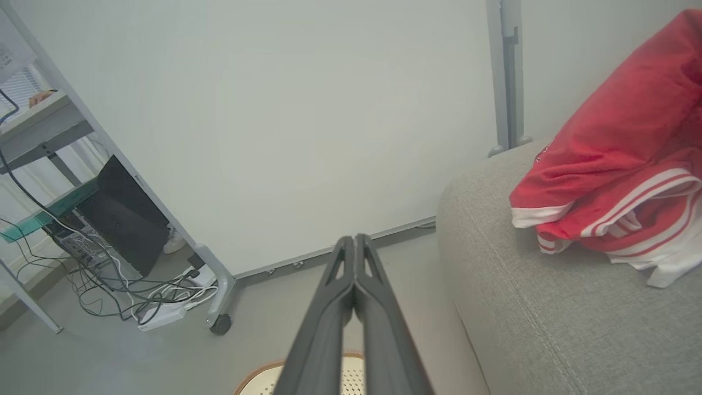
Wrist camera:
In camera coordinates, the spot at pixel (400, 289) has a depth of 0.76 metres.
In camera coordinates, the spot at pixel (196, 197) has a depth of 0.78 metres.
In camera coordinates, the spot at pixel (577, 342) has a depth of 0.21 metres.
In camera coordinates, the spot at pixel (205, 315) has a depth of 0.97 metres.
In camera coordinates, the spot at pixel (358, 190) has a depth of 0.79 metres.
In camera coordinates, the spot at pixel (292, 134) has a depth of 0.69 metres.
